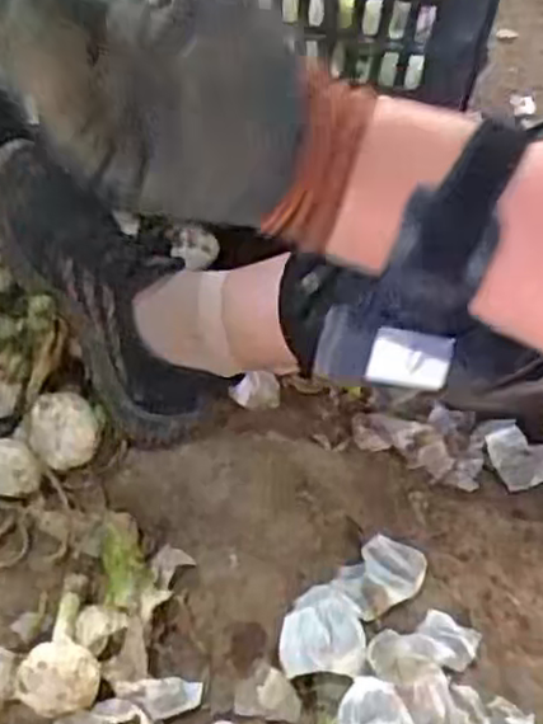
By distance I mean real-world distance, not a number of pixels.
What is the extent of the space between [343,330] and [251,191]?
0.063m

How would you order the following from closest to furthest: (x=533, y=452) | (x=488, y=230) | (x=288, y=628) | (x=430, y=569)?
(x=488, y=230) < (x=288, y=628) < (x=430, y=569) < (x=533, y=452)

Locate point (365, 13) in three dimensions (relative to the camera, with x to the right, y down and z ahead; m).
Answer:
(0.062, -0.227, 0.592)

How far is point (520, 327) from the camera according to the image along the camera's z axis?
32.9 centimetres

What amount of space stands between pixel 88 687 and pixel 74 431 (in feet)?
0.632

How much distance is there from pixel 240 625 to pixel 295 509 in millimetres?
101

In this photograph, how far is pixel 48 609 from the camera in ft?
1.915

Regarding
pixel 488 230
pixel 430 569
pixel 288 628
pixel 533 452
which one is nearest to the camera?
pixel 488 230

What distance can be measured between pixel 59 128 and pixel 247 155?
67 mm

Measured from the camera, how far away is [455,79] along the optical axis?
63.1 cm

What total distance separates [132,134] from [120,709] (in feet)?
1.197

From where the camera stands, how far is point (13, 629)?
0.576m

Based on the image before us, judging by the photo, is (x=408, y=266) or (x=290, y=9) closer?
(x=408, y=266)

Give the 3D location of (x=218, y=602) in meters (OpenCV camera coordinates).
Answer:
(-0.036, 0.165, 0.597)

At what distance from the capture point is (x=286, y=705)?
0.542 metres

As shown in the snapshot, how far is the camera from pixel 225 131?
12.94 inches

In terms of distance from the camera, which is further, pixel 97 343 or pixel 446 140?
pixel 97 343

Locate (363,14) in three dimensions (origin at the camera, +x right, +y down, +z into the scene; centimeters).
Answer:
(6.1, -22.6, 59.1)

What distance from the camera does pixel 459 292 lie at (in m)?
0.332

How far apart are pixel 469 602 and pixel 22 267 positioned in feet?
1.321

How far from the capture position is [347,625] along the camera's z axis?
22.28 inches

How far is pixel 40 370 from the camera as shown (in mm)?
676
